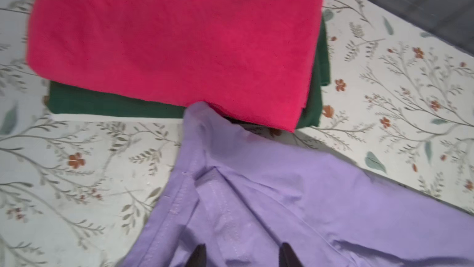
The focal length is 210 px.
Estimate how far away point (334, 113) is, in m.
0.258
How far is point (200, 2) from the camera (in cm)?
17.3
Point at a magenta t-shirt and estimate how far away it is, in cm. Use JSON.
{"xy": [176, 26], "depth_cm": 16.6}
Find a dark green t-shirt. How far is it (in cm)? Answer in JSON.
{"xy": [105, 106], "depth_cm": 17.5}
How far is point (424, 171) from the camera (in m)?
0.267
